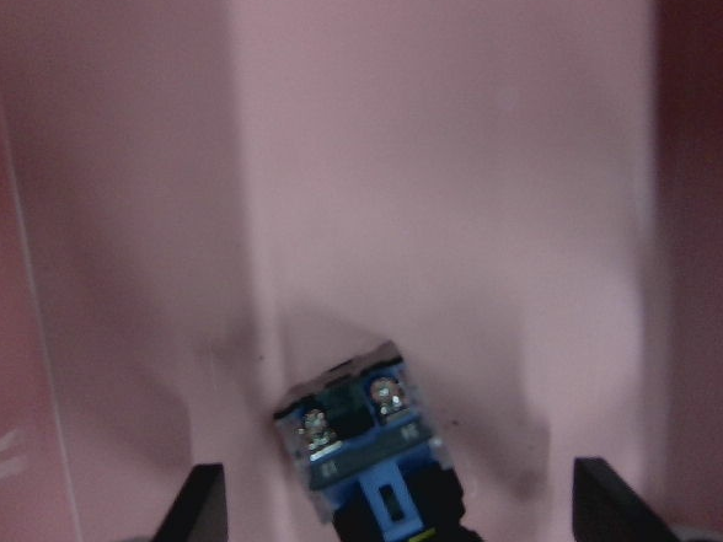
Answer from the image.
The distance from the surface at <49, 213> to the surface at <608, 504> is 148 millimetres.
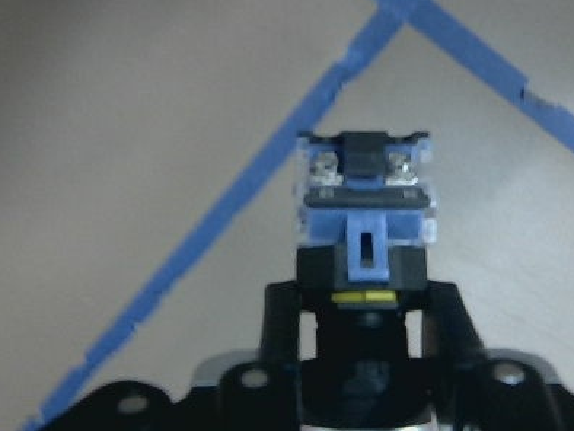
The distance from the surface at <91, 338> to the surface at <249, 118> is 106 millimetres.
